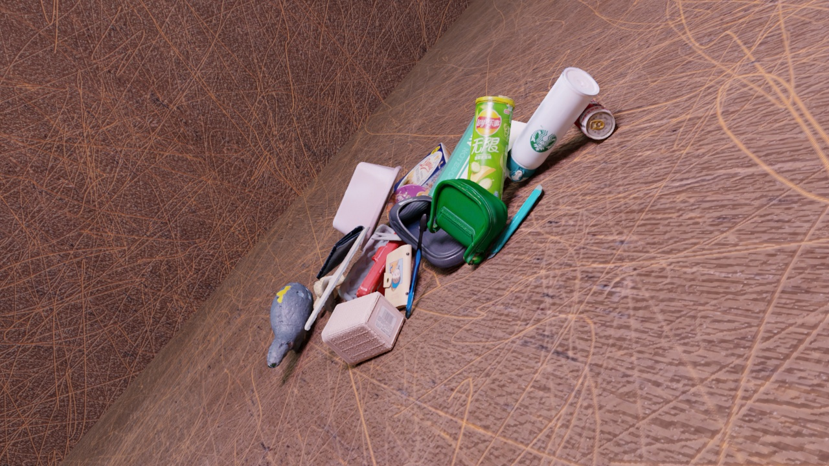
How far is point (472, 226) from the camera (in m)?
0.97
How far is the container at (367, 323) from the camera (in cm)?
105.5
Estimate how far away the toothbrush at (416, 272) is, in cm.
105.8
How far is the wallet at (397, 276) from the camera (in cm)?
112.6
